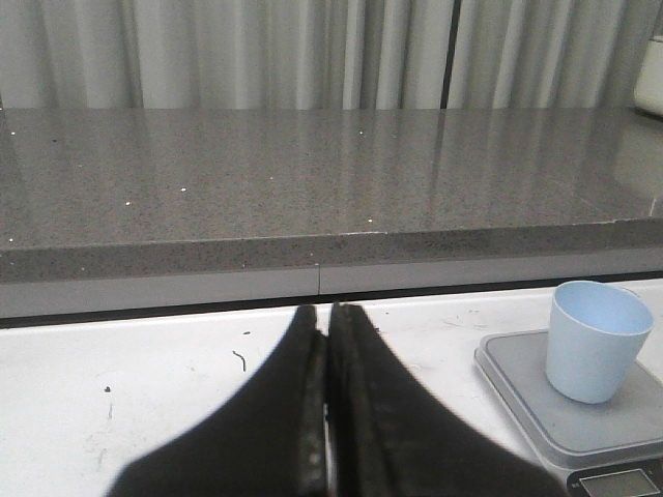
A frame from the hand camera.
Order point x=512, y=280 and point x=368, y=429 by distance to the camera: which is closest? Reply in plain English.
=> Point x=368, y=429 is nearer.
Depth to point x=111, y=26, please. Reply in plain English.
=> Somewhere near 1.031 m.
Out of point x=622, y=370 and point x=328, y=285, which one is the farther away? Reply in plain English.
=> Point x=328, y=285 is the more distant one.
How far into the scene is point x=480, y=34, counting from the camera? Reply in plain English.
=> The camera is 1.160 m from point x=480, y=34.
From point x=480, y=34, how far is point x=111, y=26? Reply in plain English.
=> Around 0.791 m, point to point.
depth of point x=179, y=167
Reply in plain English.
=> 0.768 m, roughly.
